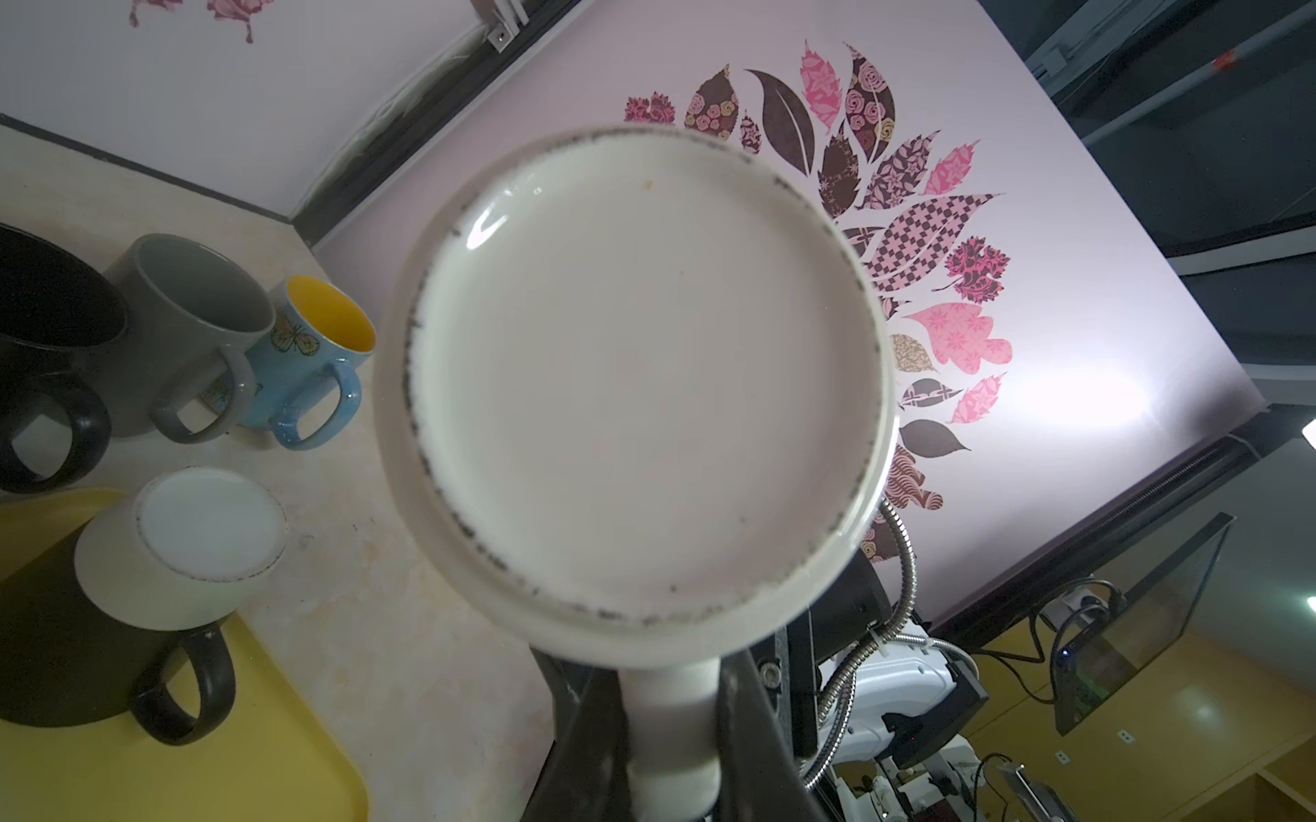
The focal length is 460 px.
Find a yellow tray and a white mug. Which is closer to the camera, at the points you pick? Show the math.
Yellow tray: pixel (271, 768), depth ≈ 28.1 cm
White mug: pixel (637, 386), depth ≈ 6.6 cm
Compare the depths: 6.6 < 28.1
Answer: white mug
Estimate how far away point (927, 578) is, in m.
0.683
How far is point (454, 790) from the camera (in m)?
0.371
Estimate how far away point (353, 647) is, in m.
0.369
